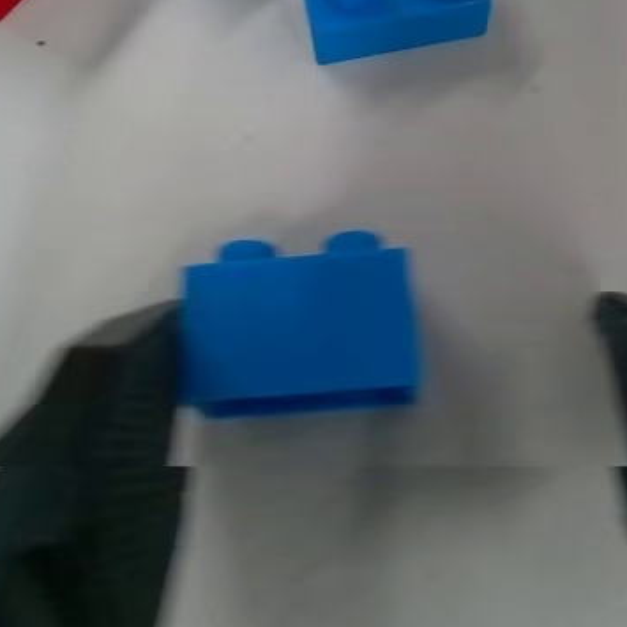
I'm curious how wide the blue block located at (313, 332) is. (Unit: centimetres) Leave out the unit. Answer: 3.1
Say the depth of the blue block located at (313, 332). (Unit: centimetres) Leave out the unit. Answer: 9.3
